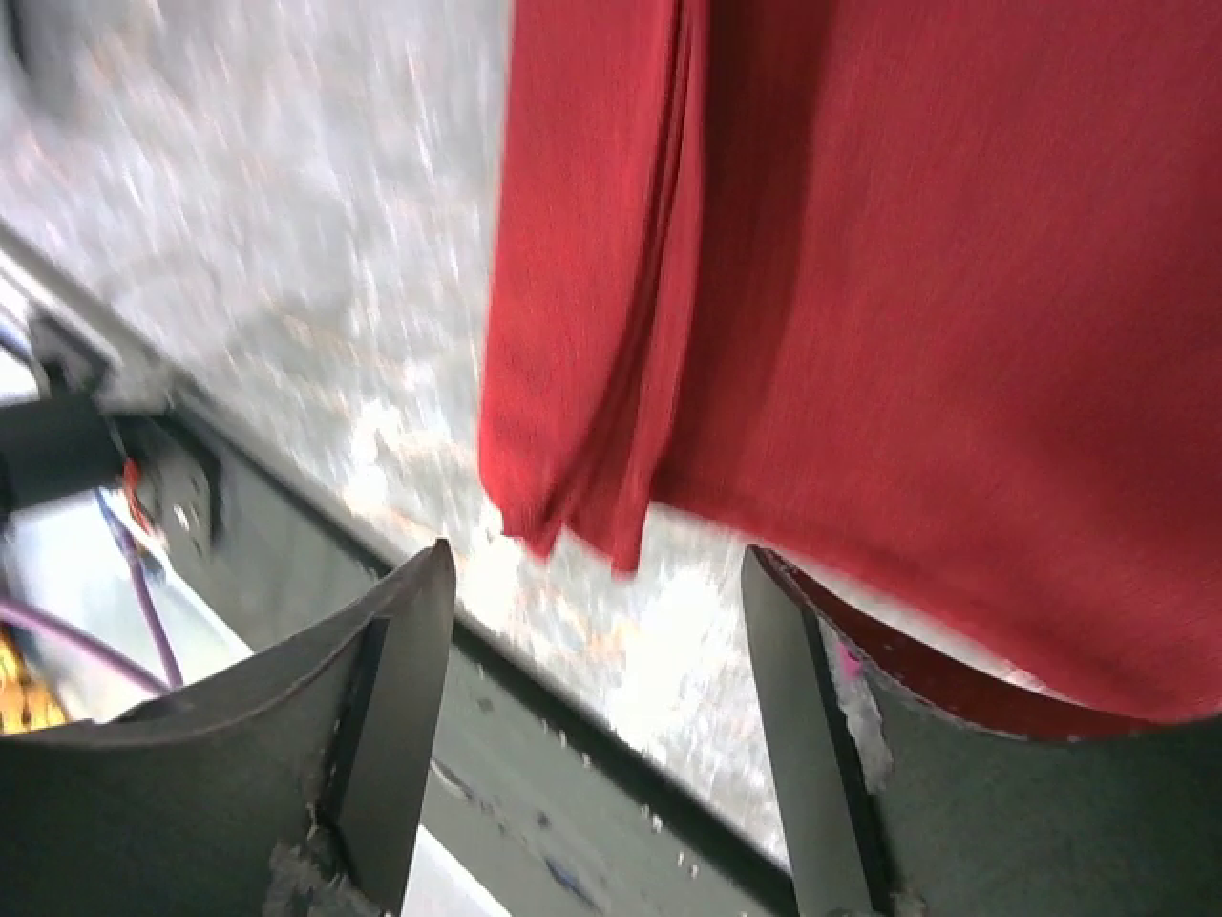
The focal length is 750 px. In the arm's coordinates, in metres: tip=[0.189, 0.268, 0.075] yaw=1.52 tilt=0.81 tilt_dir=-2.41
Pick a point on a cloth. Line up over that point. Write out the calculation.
Cloth: at (860, 276)
Spot straight below the gripper: (736, 480)
Offset right in the picture ≈ 0.028 m
Offset up in the picture ≈ 0.054 m
Picture right, in the arm's axes = (cos(yaw), sin(yaw)) = (cos(1.52), sin(1.52)) = (0.051, 0.999)
Picture up, in the arm's axes = (-sin(yaw), cos(yaw)) = (-0.999, 0.051)
Move = offset right × picture right + offset up × picture up = 0.028 × (0.051, 0.999) + 0.054 × (-0.999, 0.051) = (-0.053, 0.031) m
Goal = tip + move = (0.189, 0.268) + (-0.053, 0.031) = (0.136, 0.299) m
Distance to move = √((-0.053)² + 0.031²) = 0.061 m
Lined up already (within 0.02 m)? 0.061 ≥ 0.02, so no
